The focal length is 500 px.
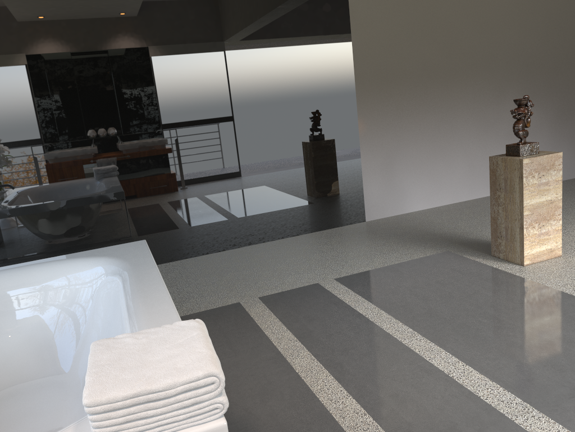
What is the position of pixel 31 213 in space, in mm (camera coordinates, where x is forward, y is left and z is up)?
(3749, 1926, -18)

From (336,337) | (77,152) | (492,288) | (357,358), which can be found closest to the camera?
(357,358)

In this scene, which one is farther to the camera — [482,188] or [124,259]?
[482,188]

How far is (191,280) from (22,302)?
130cm

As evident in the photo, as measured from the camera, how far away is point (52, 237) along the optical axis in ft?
12.6

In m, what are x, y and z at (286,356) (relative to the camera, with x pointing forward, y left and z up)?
(2.41, 0.01, -0.70)

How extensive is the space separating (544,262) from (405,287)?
3.14 ft

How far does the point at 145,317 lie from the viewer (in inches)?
69.7

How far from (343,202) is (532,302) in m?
2.22

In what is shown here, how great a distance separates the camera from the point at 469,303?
9.08 ft

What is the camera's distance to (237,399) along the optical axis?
2.10m

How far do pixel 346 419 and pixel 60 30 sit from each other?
3309 mm

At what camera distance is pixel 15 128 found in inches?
143

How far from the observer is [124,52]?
12.5 ft

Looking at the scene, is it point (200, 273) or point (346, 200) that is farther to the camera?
point (346, 200)

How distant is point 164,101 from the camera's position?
13.0ft

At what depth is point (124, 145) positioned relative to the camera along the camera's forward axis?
3.91 metres

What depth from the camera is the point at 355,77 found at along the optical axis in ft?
14.9

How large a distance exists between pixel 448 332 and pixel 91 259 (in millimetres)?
1879

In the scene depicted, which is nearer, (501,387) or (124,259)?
(501,387)

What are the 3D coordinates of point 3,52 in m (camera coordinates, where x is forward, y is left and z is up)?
(3.52, 2.01, 1.12)

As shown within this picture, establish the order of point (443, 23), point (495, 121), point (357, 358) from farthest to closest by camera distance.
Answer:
point (495, 121) > point (443, 23) > point (357, 358)

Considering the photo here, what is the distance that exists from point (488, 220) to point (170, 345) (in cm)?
373
